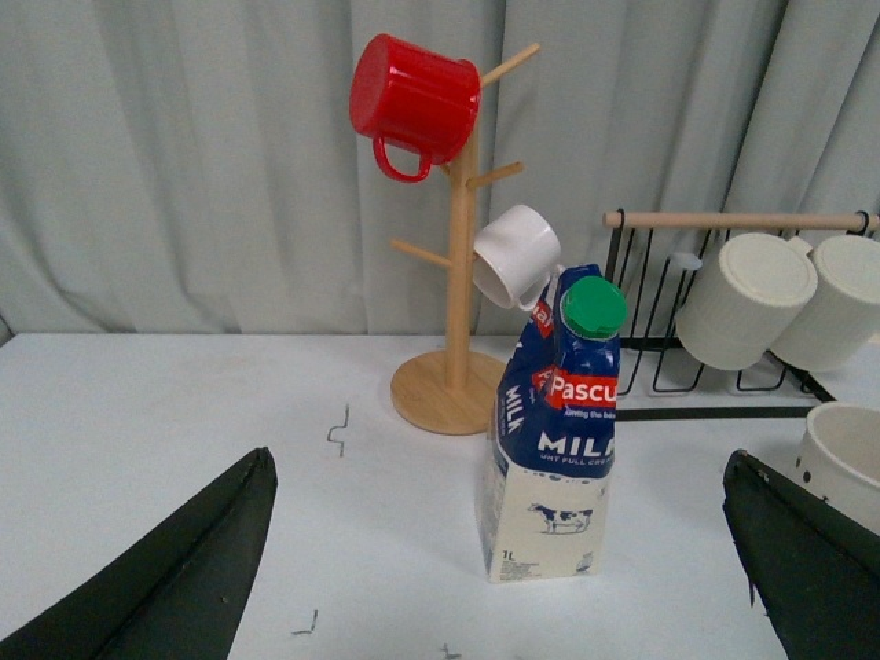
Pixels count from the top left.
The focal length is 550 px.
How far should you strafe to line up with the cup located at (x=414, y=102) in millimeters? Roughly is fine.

Left: 25 mm.

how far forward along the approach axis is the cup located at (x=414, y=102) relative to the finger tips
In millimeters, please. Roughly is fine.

310 mm.

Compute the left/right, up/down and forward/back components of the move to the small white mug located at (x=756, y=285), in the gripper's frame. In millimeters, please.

Right: 234 mm, then down: 104 mm, then forward: 303 mm.

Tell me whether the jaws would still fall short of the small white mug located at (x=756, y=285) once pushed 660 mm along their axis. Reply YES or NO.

NO.

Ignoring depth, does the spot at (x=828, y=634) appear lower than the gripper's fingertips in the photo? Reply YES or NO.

YES.

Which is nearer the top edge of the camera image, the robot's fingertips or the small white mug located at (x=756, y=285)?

The small white mug located at (x=756, y=285).

